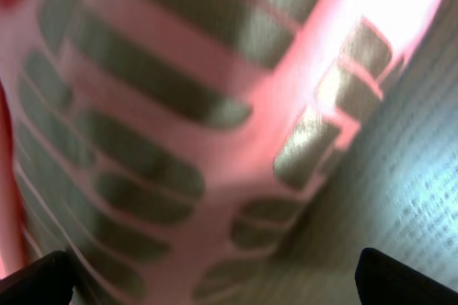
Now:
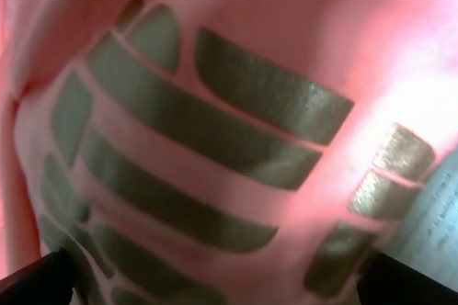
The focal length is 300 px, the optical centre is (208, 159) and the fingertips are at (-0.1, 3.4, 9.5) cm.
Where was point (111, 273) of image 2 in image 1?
[95, 157]
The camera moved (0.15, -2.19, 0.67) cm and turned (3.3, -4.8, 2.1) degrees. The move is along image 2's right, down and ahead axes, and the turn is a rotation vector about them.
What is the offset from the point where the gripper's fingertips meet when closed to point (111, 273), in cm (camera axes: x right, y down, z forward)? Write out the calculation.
Match in image 1: (95, 157)
Lens distortion: small
Without the rotation = (95, 157) rotated by (-3.3, 4.8, -2.1) degrees = (123, 178)
Disparity in y = 178 - 273 = -95 px
Pixels from centre = 178 - 159 = 19 px
Depth = (focal length × move down - pixels from centre × move ahead) / disparity = (300 × (-2.19) - 19 × 0.67) / (-95) = (-657 - 12.73) / (-95) = -669.73 / (-95) = 7.0 cm
Right of the camera = (x - centre x) × depth / focal length = (111 - 208) × 7.0 / 300 = -2.3 cm
Down from the camera = (y - centre y) × depth / focal length = (273 - 159) × 7.0 / 300 = 2.7 cm
Offset = (right, down, depth) - fingertips = (-2.3, 2.7, 7.0) - (-0.1, 3.4, 9.5) = (-2.2, -0.7, -2.5) cm
Between the fingers? maybe
